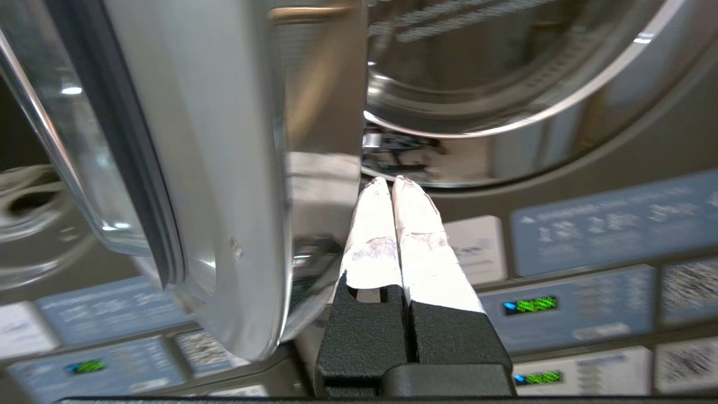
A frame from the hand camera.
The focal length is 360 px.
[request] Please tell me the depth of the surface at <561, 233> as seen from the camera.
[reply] 45 cm
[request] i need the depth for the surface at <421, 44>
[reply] 39 cm
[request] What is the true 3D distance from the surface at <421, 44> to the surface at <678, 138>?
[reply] 31 cm
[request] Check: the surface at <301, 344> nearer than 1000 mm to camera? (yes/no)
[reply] Yes
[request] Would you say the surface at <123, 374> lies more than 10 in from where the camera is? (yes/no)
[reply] Yes
